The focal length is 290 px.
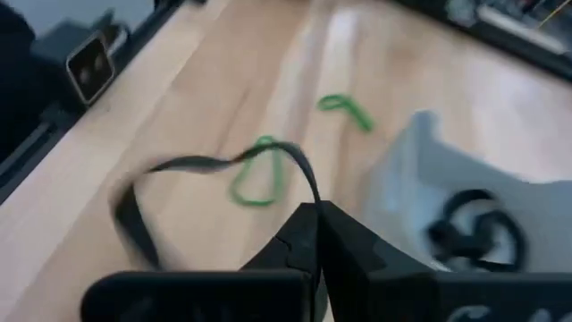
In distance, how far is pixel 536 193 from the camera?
275 millimetres

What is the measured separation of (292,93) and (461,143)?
229 mm

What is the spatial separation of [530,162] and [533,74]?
26.2 centimetres

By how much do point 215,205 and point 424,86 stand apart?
343mm

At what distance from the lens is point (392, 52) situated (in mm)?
433

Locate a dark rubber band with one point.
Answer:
(180, 174)

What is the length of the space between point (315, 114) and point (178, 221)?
0.18 meters

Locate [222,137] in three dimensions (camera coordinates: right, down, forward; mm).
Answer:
(-59, -23, 264)

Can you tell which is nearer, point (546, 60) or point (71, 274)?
point (71, 274)

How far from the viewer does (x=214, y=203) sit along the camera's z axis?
9.04 inches

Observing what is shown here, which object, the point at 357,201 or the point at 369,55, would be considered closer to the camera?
the point at 357,201

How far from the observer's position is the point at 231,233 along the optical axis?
22.1 centimetres

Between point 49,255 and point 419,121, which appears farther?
point 419,121

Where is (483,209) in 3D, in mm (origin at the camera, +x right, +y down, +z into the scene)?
(203, 49, 296)

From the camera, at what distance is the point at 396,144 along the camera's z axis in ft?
0.80

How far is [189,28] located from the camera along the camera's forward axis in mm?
325

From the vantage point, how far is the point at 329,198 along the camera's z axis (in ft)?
0.87

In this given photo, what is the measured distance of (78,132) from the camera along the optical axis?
225 mm
